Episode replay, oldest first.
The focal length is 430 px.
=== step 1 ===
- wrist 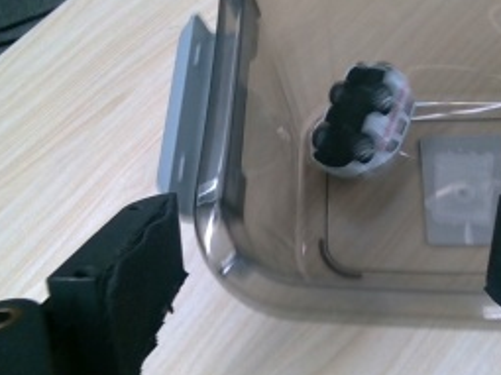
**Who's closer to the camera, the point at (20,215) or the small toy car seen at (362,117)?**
In this photo, of the point at (20,215) and the small toy car seen at (362,117), the one closer to the camera is the small toy car seen at (362,117).

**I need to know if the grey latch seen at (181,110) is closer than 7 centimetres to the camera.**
no

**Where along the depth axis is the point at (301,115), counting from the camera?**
Seen from the camera, the point at (301,115) lies at a depth of 29.2 centimetres.

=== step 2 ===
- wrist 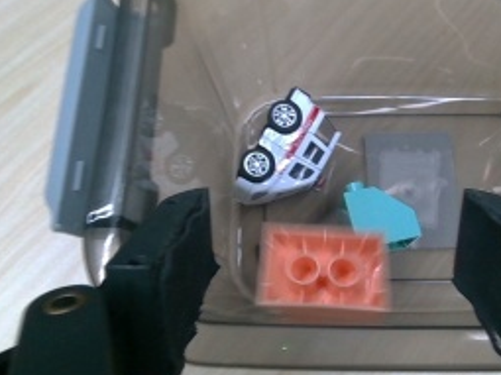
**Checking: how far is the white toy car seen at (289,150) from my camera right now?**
The range from the camera to the white toy car seen at (289,150) is 20.9 centimetres.

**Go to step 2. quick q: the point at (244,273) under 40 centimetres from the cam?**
yes

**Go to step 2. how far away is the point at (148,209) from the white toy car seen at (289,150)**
distance from the white toy car seen at (289,150) to the point at (148,209) is roughly 9.7 centimetres

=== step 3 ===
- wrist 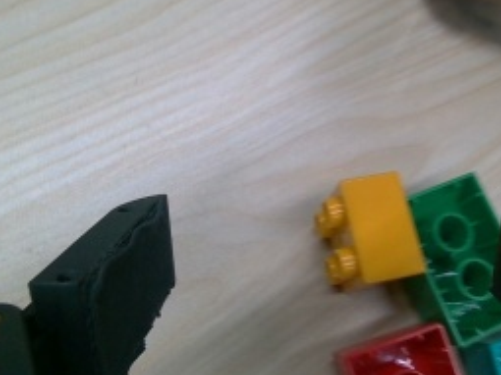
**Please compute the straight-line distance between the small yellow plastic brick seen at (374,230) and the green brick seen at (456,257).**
The segment joining the small yellow plastic brick seen at (374,230) and the green brick seen at (456,257) has a length of 3.4 centimetres.

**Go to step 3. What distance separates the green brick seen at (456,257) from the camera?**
Seen from the camera, the green brick seen at (456,257) lies at a depth of 13.2 centimetres.

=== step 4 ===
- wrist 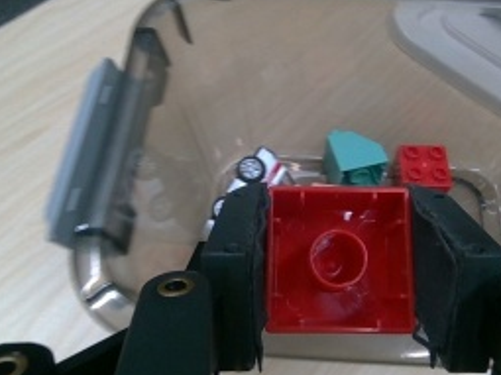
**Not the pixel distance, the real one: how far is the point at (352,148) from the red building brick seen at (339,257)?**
The direct distance between the point at (352,148) and the red building brick seen at (339,257) works out to 18.3 centimetres.

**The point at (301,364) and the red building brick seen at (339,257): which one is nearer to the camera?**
Between the red building brick seen at (339,257) and the point at (301,364), the nearer to the camera turns out to be the red building brick seen at (339,257).

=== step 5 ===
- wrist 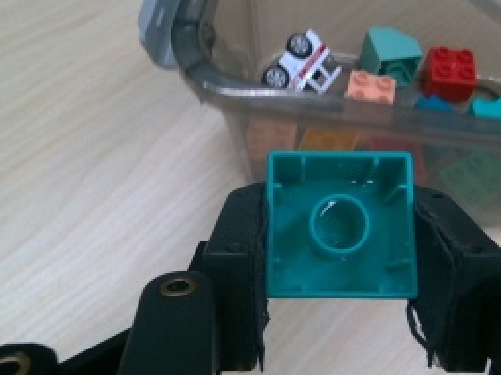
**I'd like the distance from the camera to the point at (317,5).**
Relative to the camera, the point at (317,5) sits at a depth of 35.0 centimetres.

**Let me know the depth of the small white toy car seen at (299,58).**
The small white toy car seen at (299,58) appears at a camera distance of 26.8 centimetres.

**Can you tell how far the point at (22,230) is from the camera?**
Seen from the camera, the point at (22,230) lies at a depth of 27.7 centimetres.

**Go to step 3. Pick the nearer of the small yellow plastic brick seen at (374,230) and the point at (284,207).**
The small yellow plastic brick seen at (374,230) and the point at (284,207) differ in depth, and the closer of them is the small yellow plastic brick seen at (374,230).

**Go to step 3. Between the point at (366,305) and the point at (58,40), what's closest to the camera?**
Depth-wise, of the point at (366,305) and the point at (58,40), the nearer is the point at (366,305).

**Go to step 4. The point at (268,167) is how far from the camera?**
In camera coordinates, the point at (268,167) has a depth of 25.3 centimetres.

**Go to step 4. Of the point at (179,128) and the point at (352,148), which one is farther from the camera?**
Comparing the point at (179,128) and the point at (352,148), the more distant object is the point at (352,148).

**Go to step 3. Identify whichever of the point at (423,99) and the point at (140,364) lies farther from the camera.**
Looking at the point at (423,99) and the point at (140,364), the one further back is the point at (423,99).

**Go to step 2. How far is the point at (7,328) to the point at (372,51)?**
The real-world distance between the point at (7,328) and the point at (372,51) is approximately 26.8 centimetres.

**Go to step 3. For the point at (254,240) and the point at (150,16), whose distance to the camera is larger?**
Between the point at (254,240) and the point at (150,16), the greater distance from the camera belongs to the point at (150,16).

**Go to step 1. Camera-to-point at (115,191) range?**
Looking through the camera, the point at (115,191) is about 30.3 centimetres away.

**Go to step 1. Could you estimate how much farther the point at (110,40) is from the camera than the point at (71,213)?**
Relative to the point at (71,213), the point at (110,40) is further back by 4.8 centimetres.

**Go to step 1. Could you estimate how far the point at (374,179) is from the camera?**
The point at (374,179) lies at roughly 26.3 centimetres from the camera.

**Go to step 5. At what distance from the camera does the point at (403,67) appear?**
Along the camera's viewing axis, the point at (403,67) is 28.9 centimetres out.

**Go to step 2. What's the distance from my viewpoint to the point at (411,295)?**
From where the picture was taken, the point at (411,295) is about 22.0 centimetres away.

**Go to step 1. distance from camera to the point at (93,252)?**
The camera is separated from the point at (93,252) by 7.6 centimetres.

